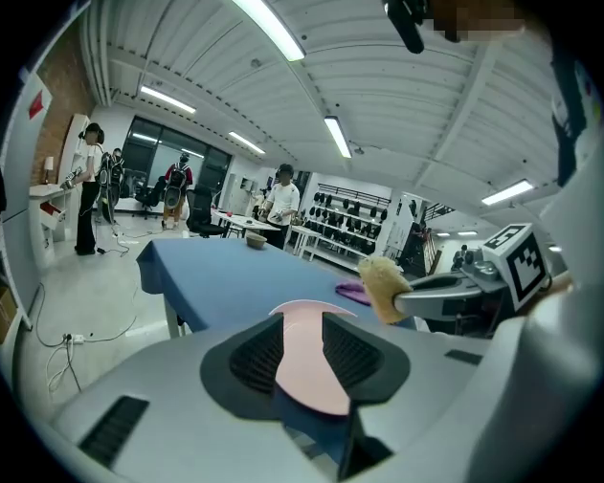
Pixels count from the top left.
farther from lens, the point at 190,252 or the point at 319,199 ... The point at 319,199.
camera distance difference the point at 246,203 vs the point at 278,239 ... 9.3 ft.
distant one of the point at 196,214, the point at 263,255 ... The point at 196,214.
